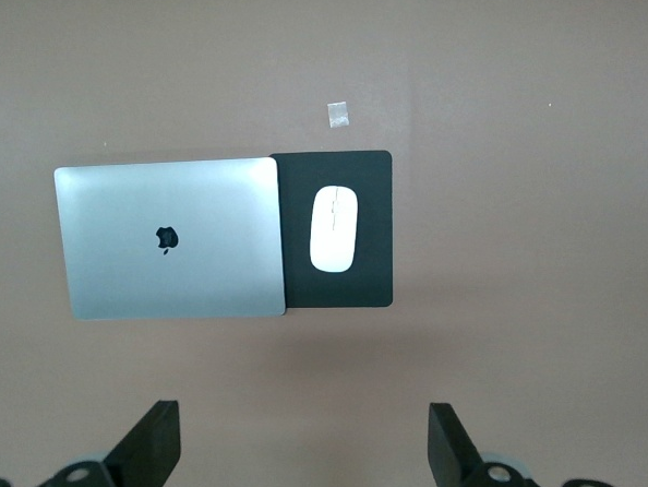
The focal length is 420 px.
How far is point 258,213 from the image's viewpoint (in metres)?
0.55

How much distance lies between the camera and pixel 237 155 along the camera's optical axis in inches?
22.05

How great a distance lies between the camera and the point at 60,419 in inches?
24.81

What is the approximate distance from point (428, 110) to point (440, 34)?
92mm

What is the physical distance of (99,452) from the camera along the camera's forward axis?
62.9 cm

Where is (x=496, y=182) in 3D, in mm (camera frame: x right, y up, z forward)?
(222, 78, 540)

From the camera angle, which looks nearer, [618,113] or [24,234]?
[618,113]

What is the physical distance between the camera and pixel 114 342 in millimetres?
607

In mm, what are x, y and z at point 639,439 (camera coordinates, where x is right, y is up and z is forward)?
(437, -271, 567)

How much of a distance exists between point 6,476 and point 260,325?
0.47 metres

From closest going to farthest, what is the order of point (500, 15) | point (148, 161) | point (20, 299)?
point (500, 15), point (148, 161), point (20, 299)

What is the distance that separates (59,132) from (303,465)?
1.892 ft

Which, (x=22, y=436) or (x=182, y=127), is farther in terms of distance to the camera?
(x=22, y=436)

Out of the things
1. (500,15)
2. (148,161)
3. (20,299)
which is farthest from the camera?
(20,299)

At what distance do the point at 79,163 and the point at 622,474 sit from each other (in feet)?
2.84

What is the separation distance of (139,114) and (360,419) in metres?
0.52

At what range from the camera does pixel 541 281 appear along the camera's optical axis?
55.1 centimetres

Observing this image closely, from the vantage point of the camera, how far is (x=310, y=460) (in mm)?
607

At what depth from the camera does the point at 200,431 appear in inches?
24.21

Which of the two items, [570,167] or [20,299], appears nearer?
[570,167]

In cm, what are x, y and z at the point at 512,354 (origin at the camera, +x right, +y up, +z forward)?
(25.7, -15.1, 56.6)

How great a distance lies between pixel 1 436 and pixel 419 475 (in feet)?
2.07

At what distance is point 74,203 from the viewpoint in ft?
1.88
